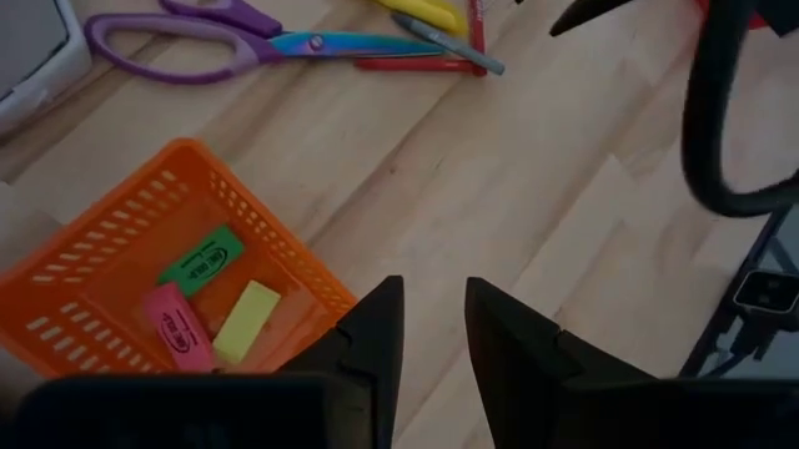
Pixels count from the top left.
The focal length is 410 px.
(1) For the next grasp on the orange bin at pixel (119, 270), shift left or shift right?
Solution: Left.
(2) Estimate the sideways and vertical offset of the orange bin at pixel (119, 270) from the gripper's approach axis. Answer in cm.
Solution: Left 16.7 cm, down 4.2 cm.
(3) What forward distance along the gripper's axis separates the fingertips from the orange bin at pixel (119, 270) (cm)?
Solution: 10.4 cm.
